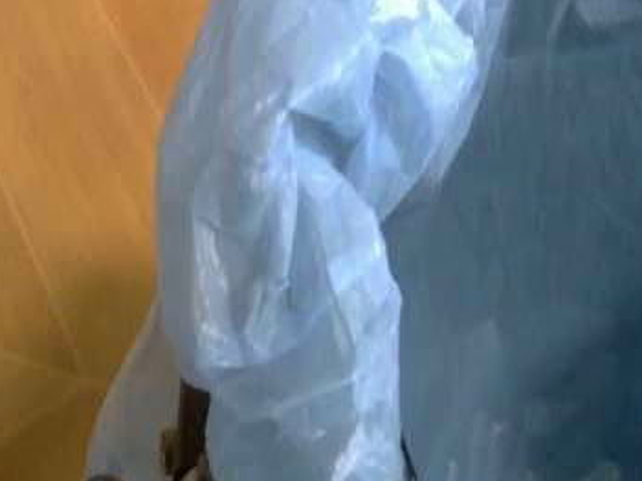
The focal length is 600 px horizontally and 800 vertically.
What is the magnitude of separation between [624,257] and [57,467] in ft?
1.097

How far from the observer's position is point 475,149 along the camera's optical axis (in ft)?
0.747

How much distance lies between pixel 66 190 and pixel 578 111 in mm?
383

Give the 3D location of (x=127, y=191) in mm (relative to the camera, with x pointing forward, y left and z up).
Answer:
(484, 162, 31)

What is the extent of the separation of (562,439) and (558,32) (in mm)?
120

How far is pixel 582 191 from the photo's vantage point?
0.223 meters

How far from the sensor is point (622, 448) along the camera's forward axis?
0.811 ft

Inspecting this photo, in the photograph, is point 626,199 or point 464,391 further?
point 464,391

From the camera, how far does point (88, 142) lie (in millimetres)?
491

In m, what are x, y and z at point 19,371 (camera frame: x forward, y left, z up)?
(0.390, 0.214, -0.069)

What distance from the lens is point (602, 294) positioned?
0.234m

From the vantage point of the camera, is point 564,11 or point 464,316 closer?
point 564,11

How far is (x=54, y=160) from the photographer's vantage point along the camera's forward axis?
1.551ft

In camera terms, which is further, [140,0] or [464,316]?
[140,0]

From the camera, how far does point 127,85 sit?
1.733 ft

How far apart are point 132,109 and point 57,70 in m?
0.072

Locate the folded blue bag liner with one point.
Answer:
[307, 340]

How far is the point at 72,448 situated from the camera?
1.246 ft
